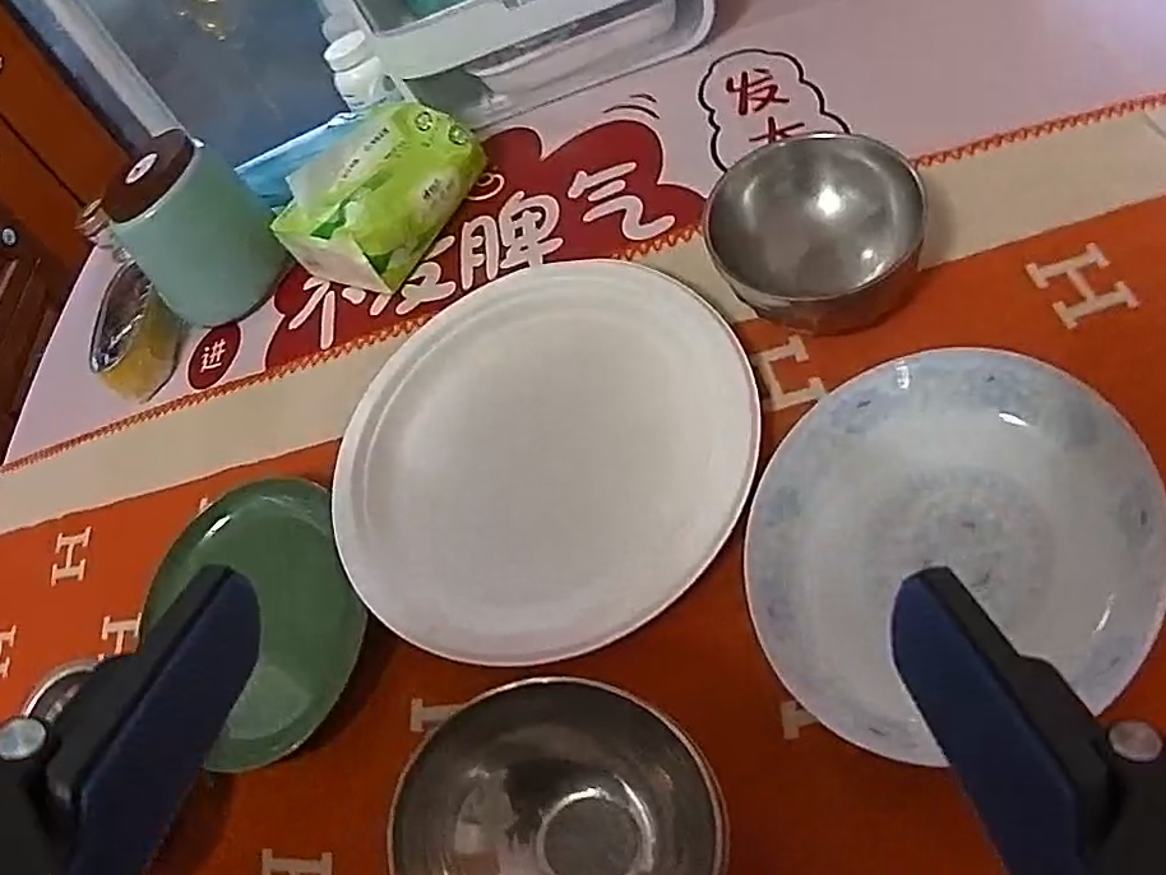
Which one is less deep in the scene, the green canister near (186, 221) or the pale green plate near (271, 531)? pale green plate
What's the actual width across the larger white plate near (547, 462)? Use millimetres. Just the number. 226
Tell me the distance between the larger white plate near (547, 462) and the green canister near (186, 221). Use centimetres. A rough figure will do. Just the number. 33
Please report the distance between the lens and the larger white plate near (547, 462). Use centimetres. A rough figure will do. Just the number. 40
